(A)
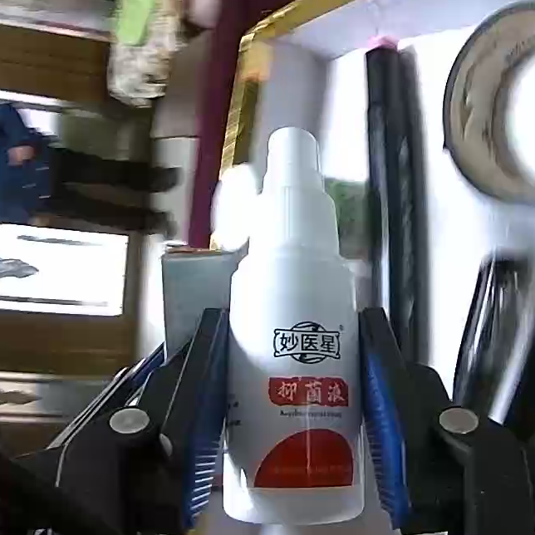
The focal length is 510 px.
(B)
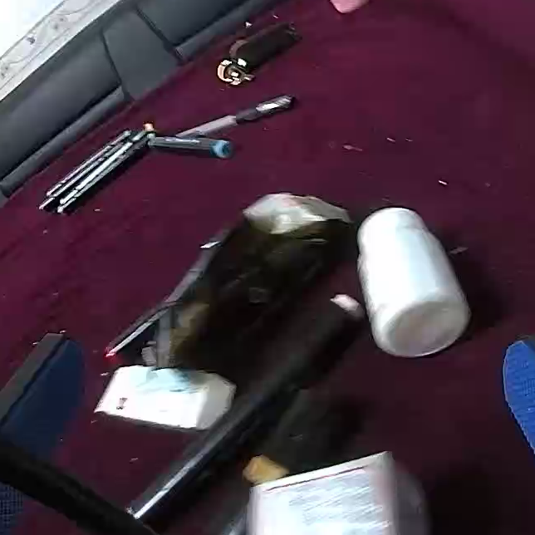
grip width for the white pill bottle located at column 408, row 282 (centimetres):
3.7
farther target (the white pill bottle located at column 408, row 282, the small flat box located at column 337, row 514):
white pill bottle
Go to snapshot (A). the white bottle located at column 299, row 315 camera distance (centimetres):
9.8
